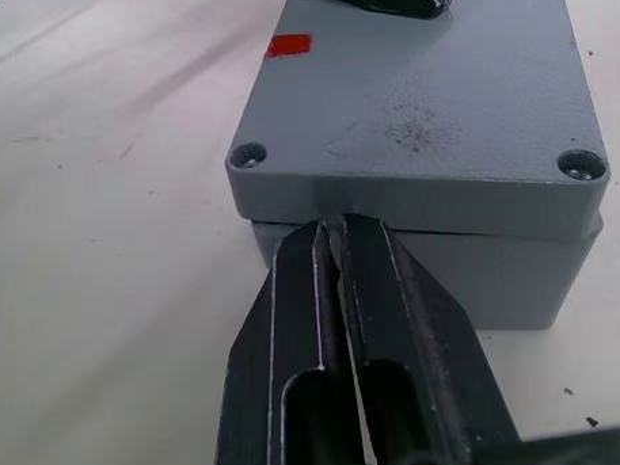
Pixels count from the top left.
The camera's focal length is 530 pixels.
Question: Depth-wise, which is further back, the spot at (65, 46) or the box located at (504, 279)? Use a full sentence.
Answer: From the camera's viewpoint, the farther of the spot at (65, 46) and the box located at (504, 279) is the spot at (65, 46).

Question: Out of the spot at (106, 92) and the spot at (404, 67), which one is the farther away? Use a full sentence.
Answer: From the camera's viewpoint, the farther of the spot at (106, 92) and the spot at (404, 67) is the spot at (106, 92).

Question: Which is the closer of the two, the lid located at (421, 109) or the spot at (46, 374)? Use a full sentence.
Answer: In the depth comparison of the lid located at (421, 109) and the spot at (46, 374), the closer one is the lid located at (421, 109).

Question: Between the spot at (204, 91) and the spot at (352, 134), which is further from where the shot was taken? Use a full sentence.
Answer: Of the spot at (352, 134) and the spot at (204, 91), the one sitting further away is the spot at (204, 91).

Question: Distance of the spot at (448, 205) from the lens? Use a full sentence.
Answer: The distance from the camera to the spot at (448, 205) comes out to 95 mm.

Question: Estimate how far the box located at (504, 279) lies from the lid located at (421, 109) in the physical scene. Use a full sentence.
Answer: The direct distance between the lid located at (421, 109) and the box located at (504, 279) works out to 39 mm.

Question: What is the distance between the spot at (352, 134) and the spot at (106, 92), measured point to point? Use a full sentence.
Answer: The Euclidean distance from the spot at (352, 134) to the spot at (106, 92) measures 152 mm.

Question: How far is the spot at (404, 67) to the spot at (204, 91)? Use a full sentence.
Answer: The straight-line distance between the spot at (404, 67) and the spot at (204, 91) is 120 mm.

